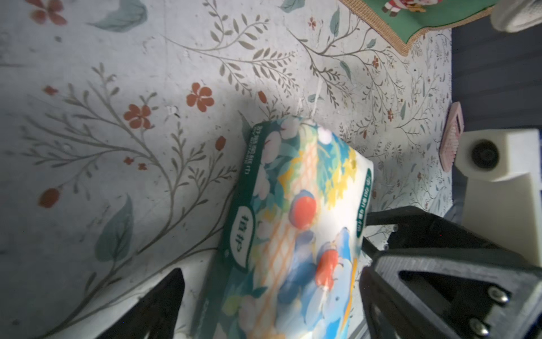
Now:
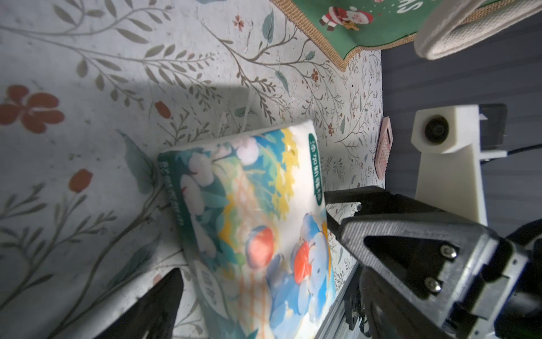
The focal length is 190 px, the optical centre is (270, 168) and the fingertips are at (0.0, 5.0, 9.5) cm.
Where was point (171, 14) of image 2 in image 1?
[268, 25]
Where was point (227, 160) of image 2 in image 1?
[310, 128]
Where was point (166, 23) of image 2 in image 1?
[265, 32]
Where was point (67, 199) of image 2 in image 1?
[214, 154]
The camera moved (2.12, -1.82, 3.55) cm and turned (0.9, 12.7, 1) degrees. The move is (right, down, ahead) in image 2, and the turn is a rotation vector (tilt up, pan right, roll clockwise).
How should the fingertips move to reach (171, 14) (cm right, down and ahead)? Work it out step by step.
In image 1: (268, 25)
Lens distortion: small
Without the rotation = (268, 25) rotated by (-0.9, -12.7, -1) degrees = (223, 26)
Parallax in x = 223 - 171 = 52 px
Pixels from centre = 223 - 270 = -47 px
Depth = (focal length * move right - pixels from centre * move ahead) / parallax = (190 * 2.12 - (-47) * 3.55) / 52 = (402.8 - (-166.85)) / 52 = 569.65 / 52 = 11.0 cm
Right of the camera ≈ -5.7 cm
Down from the camera ≈ -8.4 cm
Offset = (right, down, depth) - fingertips = (-5.7, -8.4, 11.0) - (0.0, 5.0, 9.5) = (-5.7, -13.4, 1.5) cm
Is that point where the fingertips would close? no
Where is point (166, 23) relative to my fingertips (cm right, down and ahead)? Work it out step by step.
In image 1: (265, 32)
Lens distortion: small
Without the rotation = (265, 32) rotated by (-0.9, -12.7, -1) degrees = (220, 33)
Parallax in x = 220 - 166 = 54 px
Pixels from centre = 220 - 270 = -50 px
Depth = (focal length * move right - pixels from centre * move ahead) / parallax = (190 * 2.12 - (-50) * 3.55) / 54 = (402.8 - (-177.5)) / 54 = 580.3 / 54 = 10.7 cm
Right of the camera ≈ -5.8 cm
Down from the camera ≈ -7.6 cm
Offset = (right, down, depth) - fingertips = (-5.8, -7.6, 10.7) - (0.0, 5.0, 9.5) = (-5.8, -12.6, 1.2) cm
Is that point where the fingertips would close? no
